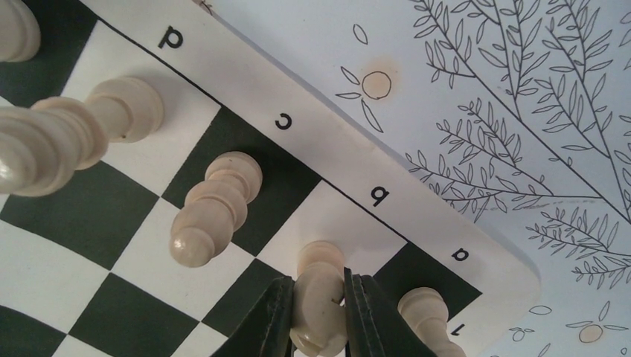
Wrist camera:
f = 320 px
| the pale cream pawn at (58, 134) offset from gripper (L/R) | 45 millimetres to the left |
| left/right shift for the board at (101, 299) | 82 millimetres to the left |
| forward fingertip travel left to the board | 13 millimetres |
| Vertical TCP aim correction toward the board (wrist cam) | Down |
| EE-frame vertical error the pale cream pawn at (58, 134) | 56 millimetres up |
